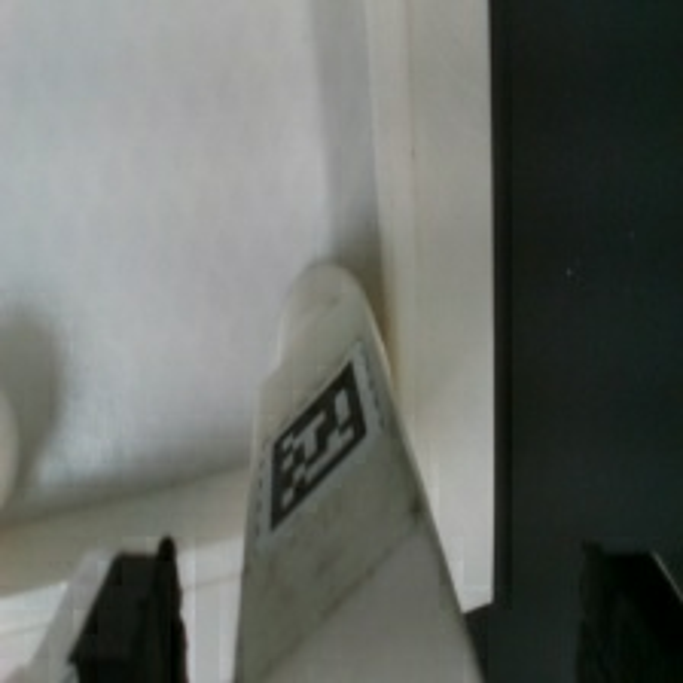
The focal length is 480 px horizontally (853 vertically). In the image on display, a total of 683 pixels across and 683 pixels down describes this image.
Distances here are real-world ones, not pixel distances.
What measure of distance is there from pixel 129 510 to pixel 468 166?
0.12 metres

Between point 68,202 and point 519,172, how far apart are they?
5.53 inches

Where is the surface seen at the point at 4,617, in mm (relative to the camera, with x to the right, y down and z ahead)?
(-97, 45, 137)

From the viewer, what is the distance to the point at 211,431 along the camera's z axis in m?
0.16

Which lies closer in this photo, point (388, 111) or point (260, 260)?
point (388, 111)

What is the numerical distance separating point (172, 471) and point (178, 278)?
3.7cm

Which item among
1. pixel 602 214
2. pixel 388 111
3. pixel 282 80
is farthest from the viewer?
pixel 602 214

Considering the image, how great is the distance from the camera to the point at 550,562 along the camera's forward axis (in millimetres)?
188

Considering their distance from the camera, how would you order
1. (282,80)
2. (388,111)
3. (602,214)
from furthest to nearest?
(602,214)
(282,80)
(388,111)

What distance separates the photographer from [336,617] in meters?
0.07

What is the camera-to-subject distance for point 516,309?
168 mm

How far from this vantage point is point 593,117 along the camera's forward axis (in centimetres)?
15.9

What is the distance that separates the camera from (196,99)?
14.2 cm

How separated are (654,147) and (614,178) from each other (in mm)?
15

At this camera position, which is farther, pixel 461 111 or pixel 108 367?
pixel 108 367

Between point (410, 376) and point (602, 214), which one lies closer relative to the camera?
point (410, 376)

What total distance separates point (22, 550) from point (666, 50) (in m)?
0.22

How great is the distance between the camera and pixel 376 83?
5.54 inches

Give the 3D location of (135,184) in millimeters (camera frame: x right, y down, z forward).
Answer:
(-63, -25, 144)

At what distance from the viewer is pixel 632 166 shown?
16.4 cm

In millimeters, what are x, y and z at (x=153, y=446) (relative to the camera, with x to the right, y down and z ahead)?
(-63, 20, 159)

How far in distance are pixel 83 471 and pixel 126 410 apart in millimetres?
19

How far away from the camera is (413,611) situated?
2.71 inches
